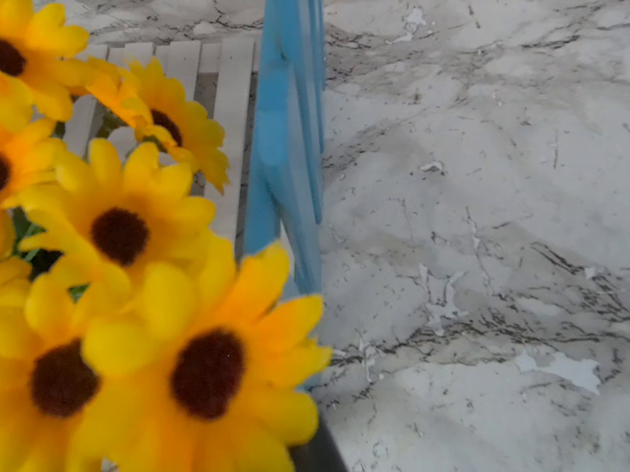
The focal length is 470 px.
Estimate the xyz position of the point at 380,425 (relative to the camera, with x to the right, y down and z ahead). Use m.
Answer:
(0.027, 0.077, 0.231)

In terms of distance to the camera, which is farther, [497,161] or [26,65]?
[497,161]

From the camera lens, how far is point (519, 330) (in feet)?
0.785

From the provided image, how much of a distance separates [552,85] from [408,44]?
78 mm

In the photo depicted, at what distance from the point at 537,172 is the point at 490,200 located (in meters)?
0.028

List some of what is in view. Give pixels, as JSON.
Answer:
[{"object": "blue side lattice", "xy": [283, 110]}]

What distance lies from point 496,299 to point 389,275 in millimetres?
48

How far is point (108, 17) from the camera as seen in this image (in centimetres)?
29.1

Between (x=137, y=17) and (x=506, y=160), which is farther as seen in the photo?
(x=137, y=17)

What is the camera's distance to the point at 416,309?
24.2 cm

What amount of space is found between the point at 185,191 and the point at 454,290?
0.172 metres

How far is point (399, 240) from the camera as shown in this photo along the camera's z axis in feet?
0.821

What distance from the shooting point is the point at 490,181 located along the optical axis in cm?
25.6

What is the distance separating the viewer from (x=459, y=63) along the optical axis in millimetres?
274

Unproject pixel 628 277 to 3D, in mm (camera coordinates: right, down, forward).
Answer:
(140, 14, 244)

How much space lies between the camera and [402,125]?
265 mm

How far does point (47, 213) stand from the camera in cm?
8.7

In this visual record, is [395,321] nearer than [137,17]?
Yes
